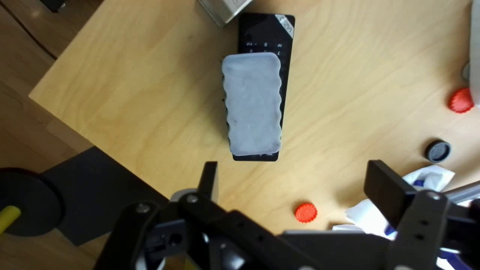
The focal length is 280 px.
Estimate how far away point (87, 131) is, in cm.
32.3
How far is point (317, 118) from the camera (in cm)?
33.5
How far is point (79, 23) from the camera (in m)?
0.941
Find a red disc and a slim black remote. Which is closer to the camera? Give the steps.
Red disc: pixel (305, 212), depth: about 39.0 cm
Slim black remote: pixel (265, 29), depth: about 25.7 cm
Compare the depths: 25.7 < 39.0
Closer: slim black remote
